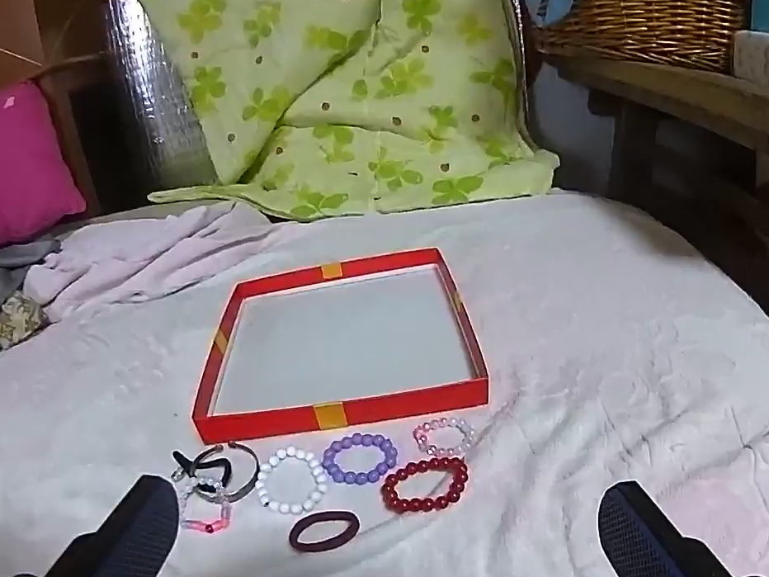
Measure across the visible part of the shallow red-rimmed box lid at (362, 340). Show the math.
Real size: about 28.3 cm
Endpoints: (204, 365), (470, 324)
Size in pixels = sqrt((470 - 204)^2 + (365 - 324)^2) = 269 px
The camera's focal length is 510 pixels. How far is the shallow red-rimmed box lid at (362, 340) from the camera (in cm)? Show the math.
Depth = focal length * real size / size in pixels = 510 * 28.3 / 269 = 53.7 cm
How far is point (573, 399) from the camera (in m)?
0.428
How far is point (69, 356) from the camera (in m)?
0.624
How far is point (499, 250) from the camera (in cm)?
69.3
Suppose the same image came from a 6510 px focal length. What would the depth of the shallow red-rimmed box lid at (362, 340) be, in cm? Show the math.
Depth = focal length * real size / size in pixels = 6510 * 28.3 / 269 = 684.9 cm
